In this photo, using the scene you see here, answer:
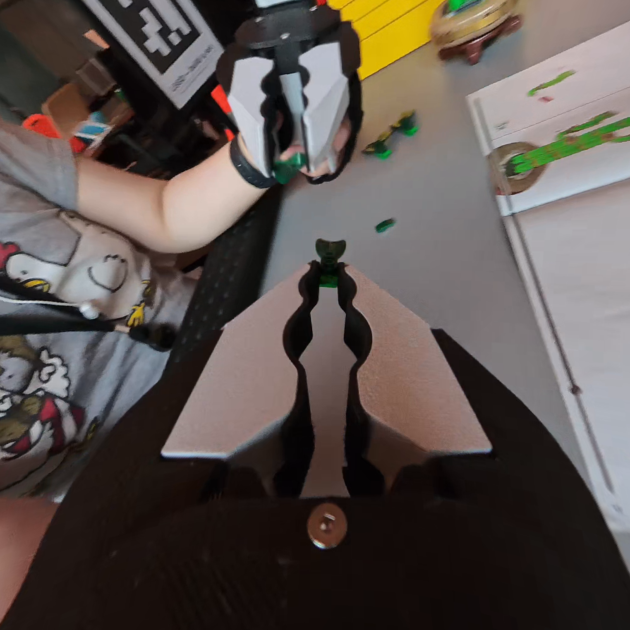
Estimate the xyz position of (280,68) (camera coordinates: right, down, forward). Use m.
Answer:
(-0.023, -0.168, 0.217)

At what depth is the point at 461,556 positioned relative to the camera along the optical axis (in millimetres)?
48

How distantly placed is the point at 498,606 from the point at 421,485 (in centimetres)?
1.8

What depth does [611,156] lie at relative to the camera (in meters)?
0.210

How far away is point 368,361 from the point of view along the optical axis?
85 mm

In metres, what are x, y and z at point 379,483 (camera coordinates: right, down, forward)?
(0.038, 0.097, 0.199)

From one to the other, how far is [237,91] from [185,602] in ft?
0.714

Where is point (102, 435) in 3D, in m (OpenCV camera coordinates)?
(-0.215, 0.120, 0.362)

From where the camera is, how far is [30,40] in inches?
193.02

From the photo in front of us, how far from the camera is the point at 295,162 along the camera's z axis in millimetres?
149

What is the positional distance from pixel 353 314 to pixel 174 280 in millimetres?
405

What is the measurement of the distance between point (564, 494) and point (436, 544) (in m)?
0.027

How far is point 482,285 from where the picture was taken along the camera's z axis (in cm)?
22.4

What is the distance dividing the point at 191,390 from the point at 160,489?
2.2 cm

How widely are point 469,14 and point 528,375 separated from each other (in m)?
0.390

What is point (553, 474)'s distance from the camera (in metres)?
0.060

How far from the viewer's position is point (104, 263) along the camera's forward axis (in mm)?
389

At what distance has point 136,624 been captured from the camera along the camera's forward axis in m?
0.045
